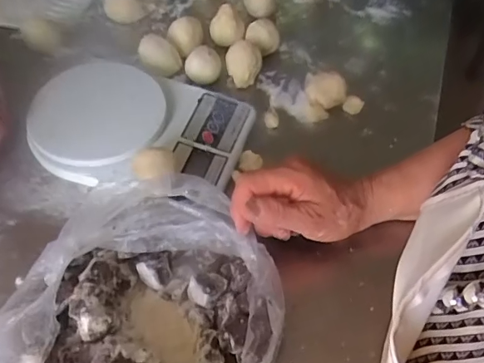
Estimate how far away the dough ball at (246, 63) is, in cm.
54.0
